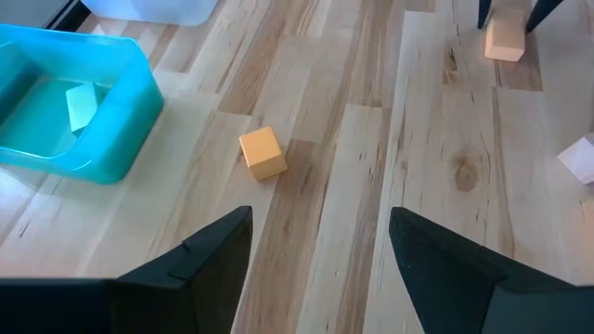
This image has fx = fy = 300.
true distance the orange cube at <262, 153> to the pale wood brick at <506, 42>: 0.263 m
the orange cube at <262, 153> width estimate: 0.030 m
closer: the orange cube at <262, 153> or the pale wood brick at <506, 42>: the orange cube
